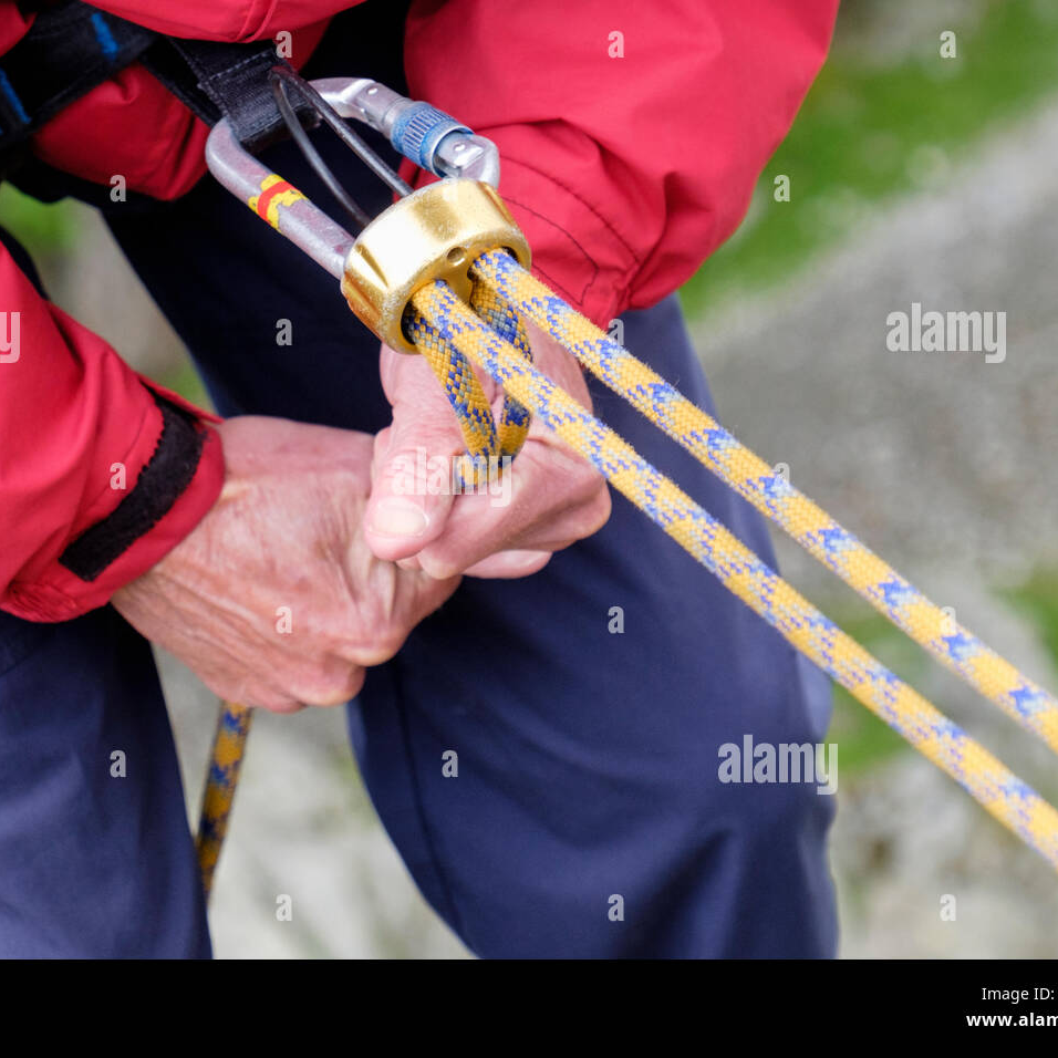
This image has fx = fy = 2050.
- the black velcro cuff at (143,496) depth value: 25.9 in
